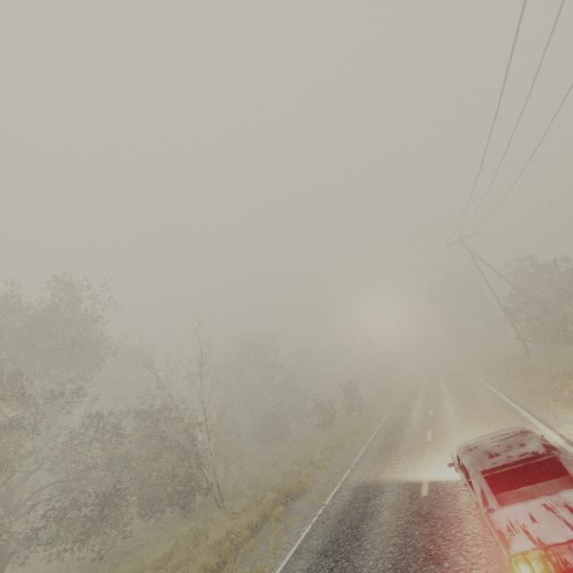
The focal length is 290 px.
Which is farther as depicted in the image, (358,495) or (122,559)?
(122,559)

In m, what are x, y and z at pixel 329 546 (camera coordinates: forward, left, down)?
(7.01, -1.06, 6.37)

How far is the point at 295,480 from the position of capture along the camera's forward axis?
12758 mm

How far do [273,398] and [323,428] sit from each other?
37.8 feet

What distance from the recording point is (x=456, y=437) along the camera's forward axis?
1097cm

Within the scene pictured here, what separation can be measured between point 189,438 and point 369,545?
41.8 ft

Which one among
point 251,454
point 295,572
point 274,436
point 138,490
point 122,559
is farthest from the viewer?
point 274,436

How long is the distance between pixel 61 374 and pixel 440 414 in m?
20.5

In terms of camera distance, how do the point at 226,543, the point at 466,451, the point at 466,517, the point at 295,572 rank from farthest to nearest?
the point at 226,543 → the point at 295,572 → the point at 466,517 → the point at 466,451

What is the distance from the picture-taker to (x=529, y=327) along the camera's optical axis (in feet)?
72.4

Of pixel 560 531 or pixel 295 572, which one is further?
pixel 295 572

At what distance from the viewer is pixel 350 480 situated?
11.2 m

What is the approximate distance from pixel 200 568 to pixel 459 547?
271 inches

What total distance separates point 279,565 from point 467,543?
4.90m

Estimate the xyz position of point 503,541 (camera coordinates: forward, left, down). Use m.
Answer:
(3.70, -2.80, 3.29)

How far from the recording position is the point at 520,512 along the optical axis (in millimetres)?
3986

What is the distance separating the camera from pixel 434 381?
30375 mm

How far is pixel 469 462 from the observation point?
4.96 meters

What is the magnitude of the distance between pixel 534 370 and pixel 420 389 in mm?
12720

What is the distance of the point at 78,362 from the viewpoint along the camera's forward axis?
16594 millimetres

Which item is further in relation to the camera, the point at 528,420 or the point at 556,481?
the point at 528,420
